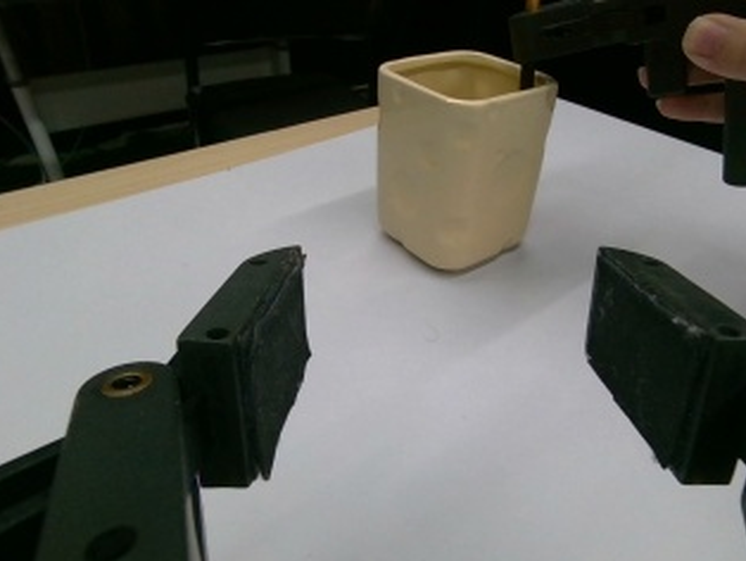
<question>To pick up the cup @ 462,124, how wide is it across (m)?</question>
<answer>0.096 meters.</answer>
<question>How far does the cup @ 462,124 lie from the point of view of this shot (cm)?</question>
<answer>25.8 centimeters.</answer>
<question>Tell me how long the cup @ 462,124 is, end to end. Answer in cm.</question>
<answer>13.7 centimeters.</answer>
